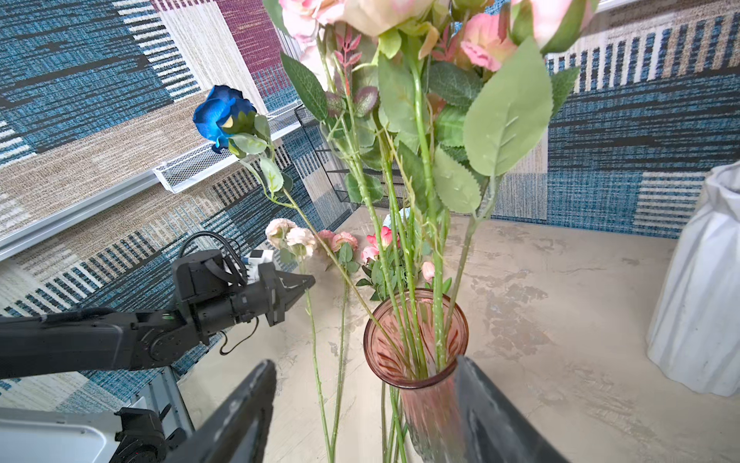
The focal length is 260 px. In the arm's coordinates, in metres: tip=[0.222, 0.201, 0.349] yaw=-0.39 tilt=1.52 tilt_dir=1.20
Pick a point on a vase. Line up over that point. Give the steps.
Vase: at (416, 360)
Where the gripper would land: below the picture
Offset right in the picture ~ -0.003 m
Offset up in the picture ~ 0.112 m
Picture right, in the arm's axes = (cos(yaw), sin(yaw)) = (cos(-0.39), sin(-0.39)) = (0.925, -0.380)
Picture up, in the arm's axes = (-sin(yaw), cos(yaw)) = (0.380, 0.925)
Move = offset right * picture right + offset up * picture up = -0.003 * (0.925, -0.380) + 0.112 * (0.380, 0.925) = (0.040, 0.105) m
Target = tip + move = (0.222, 0.201) + (0.040, 0.105) = (0.262, 0.306) m
Length of the move = sqrt(0.040**2 + 0.105**2) = 0.112 m
Lined up before the move (within 0.02 m)? 0.112 >= 0.02, so no
